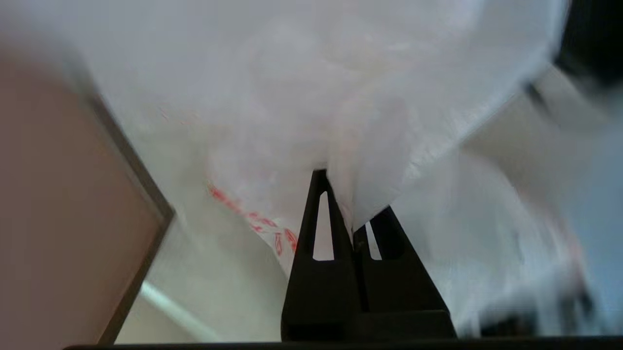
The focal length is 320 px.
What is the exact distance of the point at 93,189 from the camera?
0.497 meters

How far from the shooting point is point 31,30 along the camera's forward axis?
455mm

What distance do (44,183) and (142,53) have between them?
0.832 feet

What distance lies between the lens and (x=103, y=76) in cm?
54.5

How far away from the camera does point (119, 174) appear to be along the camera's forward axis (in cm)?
56.0

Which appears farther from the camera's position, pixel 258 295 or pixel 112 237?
pixel 258 295

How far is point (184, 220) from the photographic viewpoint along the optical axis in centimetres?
72.8

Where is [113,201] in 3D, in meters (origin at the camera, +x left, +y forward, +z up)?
(0.329, 0.534, -0.038)

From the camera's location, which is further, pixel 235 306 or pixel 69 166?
pixel 235 306

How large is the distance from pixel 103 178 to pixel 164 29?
0.263 metres

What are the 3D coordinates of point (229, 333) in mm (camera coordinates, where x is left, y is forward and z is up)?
(233, 923, -450)

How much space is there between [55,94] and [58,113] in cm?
3.0

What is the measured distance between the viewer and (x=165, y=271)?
835mm

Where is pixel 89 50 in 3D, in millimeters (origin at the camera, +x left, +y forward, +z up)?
(363, 524, 211)

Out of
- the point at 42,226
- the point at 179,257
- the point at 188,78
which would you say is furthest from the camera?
the point at 179,257

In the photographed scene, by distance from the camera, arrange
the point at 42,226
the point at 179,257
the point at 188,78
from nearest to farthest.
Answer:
1. the point at 42,226
2. the point at 188,78
3. the point at 179,257

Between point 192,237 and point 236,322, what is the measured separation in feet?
1.039

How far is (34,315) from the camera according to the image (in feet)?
1.230

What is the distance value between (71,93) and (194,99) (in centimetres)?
18.1

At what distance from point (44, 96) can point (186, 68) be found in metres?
0.201

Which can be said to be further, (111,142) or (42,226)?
(111,142)

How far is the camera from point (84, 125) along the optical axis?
507 mm

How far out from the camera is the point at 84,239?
464 millimetres
